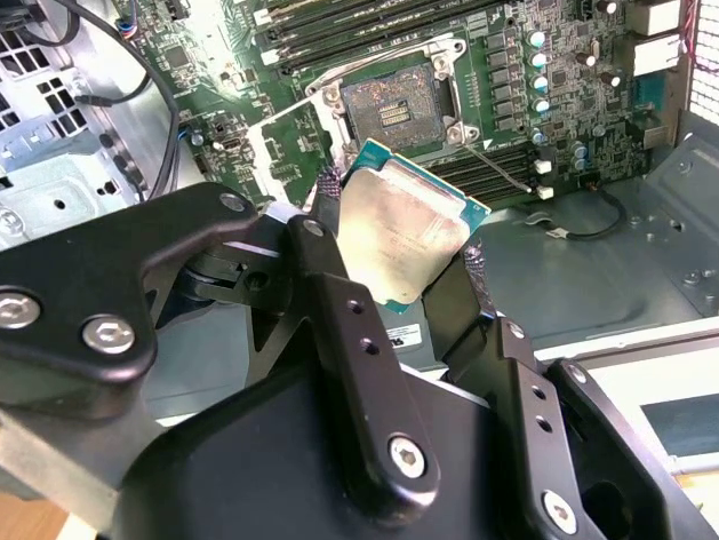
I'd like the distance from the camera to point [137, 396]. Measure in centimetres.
Point [137, 396] sits about 6.6 cm away.
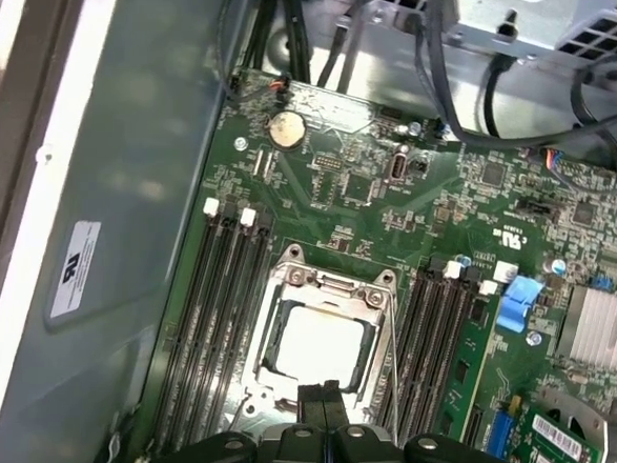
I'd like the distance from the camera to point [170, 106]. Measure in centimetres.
Point [170, 106] sits about 17.3 cm away.
